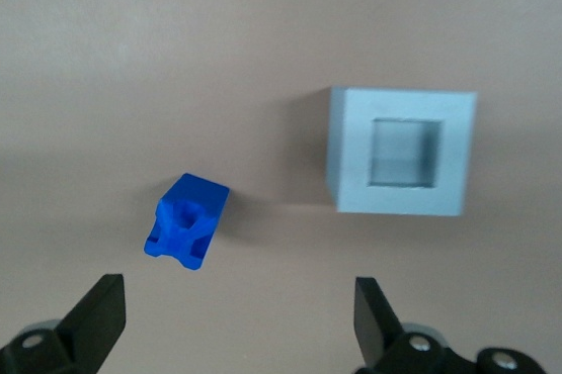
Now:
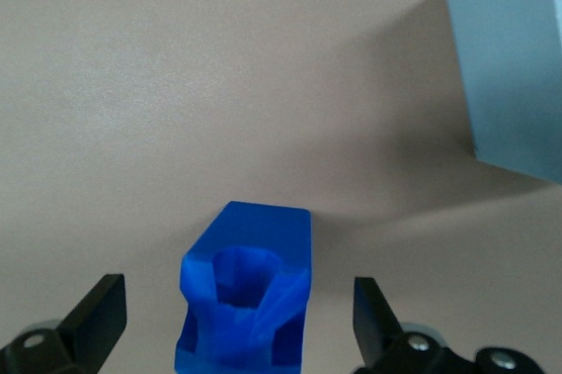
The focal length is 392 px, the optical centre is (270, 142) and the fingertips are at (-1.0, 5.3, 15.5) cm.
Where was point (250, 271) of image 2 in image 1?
[189, 213]
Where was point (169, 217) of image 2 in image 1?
[148, 173]
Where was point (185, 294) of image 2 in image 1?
[157, 216]
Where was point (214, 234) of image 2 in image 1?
[175, 191]
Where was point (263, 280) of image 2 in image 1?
[194, 218]
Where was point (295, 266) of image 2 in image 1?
[210, 215]
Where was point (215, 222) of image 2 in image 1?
[176, 184]
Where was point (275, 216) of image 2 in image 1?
[209, 188]
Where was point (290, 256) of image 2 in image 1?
[210, 210]
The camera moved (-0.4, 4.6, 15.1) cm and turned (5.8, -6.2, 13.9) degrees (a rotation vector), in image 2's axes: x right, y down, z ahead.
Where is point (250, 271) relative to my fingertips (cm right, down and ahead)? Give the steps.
Match in image 1: (189, 213)
Lens distortion: small
Corrected for the turn = (189, 213) rotated by (-5.8, 6.2, -13.9) degrees = (255, 266)
Parallax in x = 255 − 250 = 5 px, too small to triangulate
Depth by eye ≈ 14.3 cm
Right of the camera = (x − centre x) × depth ÷ focal length = (250 − 270) × 14.3 ÷ 392 = -0.7 cm
Down from the camera = (y − centre y) × depth ÷ focal length = (271 − 142) × 14.3 ÷ 392 = 4.7 cm
Offset = (right, down, depth) − fingertips = (-0.7, 4.7, 14.3) − (-1.0, 5.3, 15.5) = (0.3, -0.6, -1.2) cm
Between the fingers? yes
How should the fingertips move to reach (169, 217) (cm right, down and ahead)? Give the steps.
Match in image 1: (148, 173)
Lens distortion: small
Corrected for the turn = (148, 173) rotated by (-5.8, 6.2, -13.9) degrees = (207, 235)
Parallax in x = 207 − 169 = 38 px
Pixels from centre = 207 − 270 = -63 px
Depth = (focal length × move right − pixels from centre × move ahead) ÷ parallax = (392 × (-0.4) − (-63) × 15.1) ÷ 38 = (-156.8 − (-951.3)) ÷ 38 = 794.5 ÷ 38 = 20.9 cm
Right of the camera = (x − centre x) × depth ÷ focal length = (169 − 270) × 20.9 ÷ 392 = -5.4 cm
Down from the camera = (y − centre y) × depth ÷ focal length = (217 − 142) × 20.9 ÷ 392 = 4.0 cm
Offset = (right, down, depth) − fingertips = (-5.4, 4.0, 20.9) − (-1.0, 5.3, 15.5) = (-4.4, -1.3, 5.4) cm
Between the fingers? no
